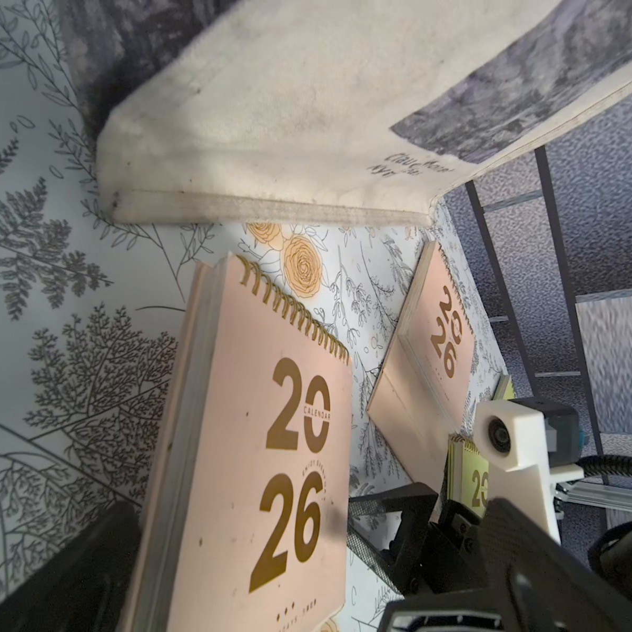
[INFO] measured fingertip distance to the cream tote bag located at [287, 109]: 124 millimeters.
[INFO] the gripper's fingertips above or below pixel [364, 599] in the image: Above.
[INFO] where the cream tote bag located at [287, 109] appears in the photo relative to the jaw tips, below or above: Above.
